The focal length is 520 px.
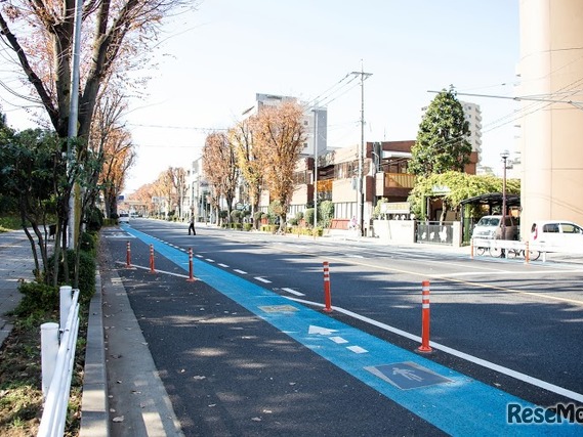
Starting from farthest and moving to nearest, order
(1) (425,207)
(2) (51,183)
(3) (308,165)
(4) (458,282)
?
1. (3) (308,165)
2. (1) (425,207)
3. (4) (458,282)
4. (2) (51,183)

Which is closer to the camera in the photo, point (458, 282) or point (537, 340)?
point (537, 340)

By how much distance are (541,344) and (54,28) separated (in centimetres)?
1089

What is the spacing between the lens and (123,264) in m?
18.3

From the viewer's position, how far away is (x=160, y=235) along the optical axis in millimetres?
40875

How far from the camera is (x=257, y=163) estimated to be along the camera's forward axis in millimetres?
57668

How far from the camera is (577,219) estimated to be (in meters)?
27.9

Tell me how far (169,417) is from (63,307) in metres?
1.87

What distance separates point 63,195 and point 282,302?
4600 millimetres

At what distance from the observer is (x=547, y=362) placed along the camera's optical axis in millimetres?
6237

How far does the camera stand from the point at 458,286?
1307 centimetres

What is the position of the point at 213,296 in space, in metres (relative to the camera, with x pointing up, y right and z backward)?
(-1.71, -1.71, -11.48)

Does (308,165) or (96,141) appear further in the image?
(308,165)

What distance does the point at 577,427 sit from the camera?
4411 mm

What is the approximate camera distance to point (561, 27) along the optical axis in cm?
2835

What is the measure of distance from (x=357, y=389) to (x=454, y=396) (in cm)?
96

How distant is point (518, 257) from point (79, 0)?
21.6 meters

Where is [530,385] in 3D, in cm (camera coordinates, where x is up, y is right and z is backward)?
(-174, 249, -544)

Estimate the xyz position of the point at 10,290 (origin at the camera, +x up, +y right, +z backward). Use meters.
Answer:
(-1.49, -5.85, -10.88)

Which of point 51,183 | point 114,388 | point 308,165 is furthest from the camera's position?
point 308,165

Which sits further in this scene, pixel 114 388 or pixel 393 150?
pixel 393 150

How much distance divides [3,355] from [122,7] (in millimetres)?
8316

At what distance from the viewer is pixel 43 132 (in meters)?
8.77
